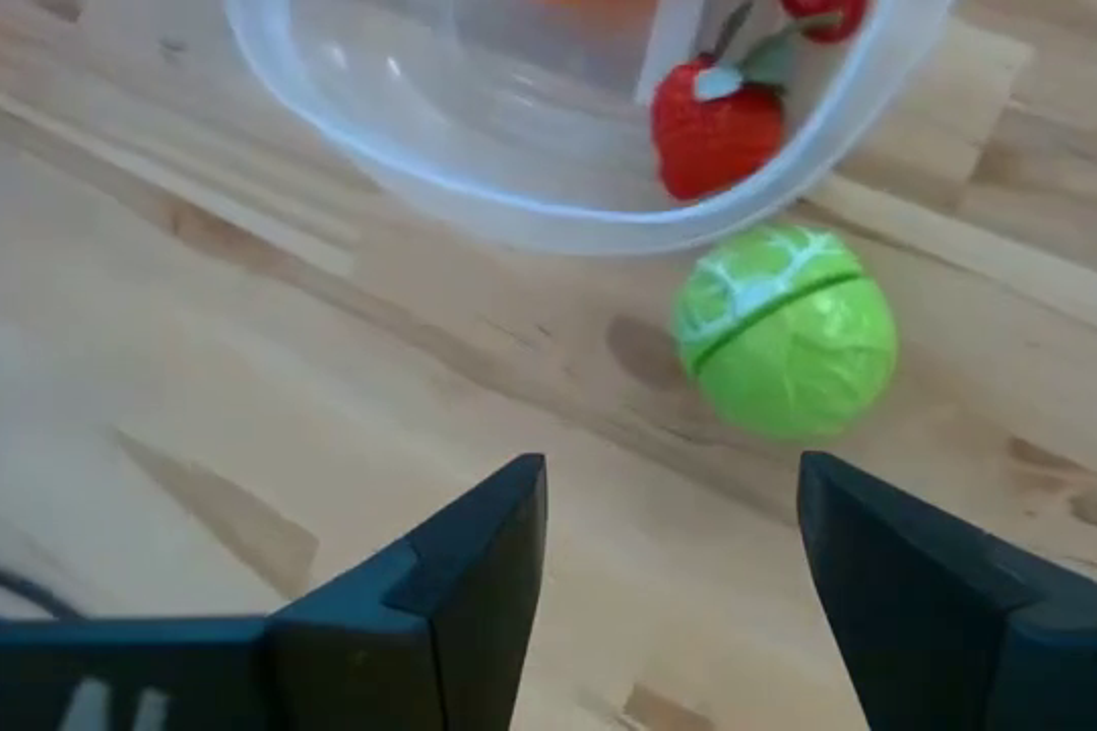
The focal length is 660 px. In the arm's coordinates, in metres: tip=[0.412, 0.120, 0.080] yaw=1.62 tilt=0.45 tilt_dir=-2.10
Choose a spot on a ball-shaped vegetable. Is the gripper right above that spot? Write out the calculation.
Ball-shaped vegetable: at (787, 336)
Spot straight below the gripper: (744, 424)
Gap right in the image ≈ 0.010 m
Gap up in the image ≈ 0.022 m
Image right, in the arm's axes = (cos(yaw), sin(yaw)) = (cos(1.62), sin(1.62)) = (-0.049, 0.999)
Image up, in the arm's axes = (-sin(yaw), cos(yaw)) = (-0.999, -0.049)
Move = gap right × image right + gap up × image up = 0.010 × (-0.049, 0.999) + 0.022 × (-0.999, -0.049) = (-0.022, 0.009) m
New position = tip + move = (0.412, 0.120) + (-0.022, 0.009) = (0.390, 0.129) m
Length of the move = √((-0.022)² + 0.009²) = 0.024 m
Lined up (within 0.02 m)? 0.024 ≥ 0.02, so no
